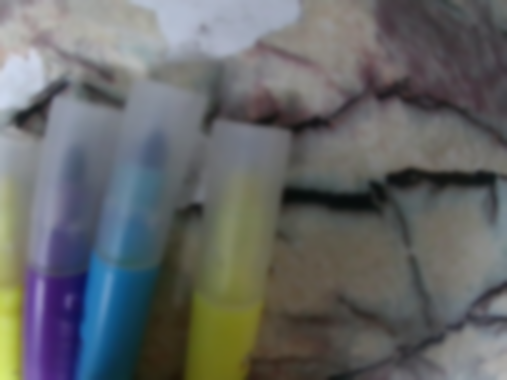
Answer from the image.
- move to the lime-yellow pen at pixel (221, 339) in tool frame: left 0.1 in, then up 0.9 in, then back 0.3 in
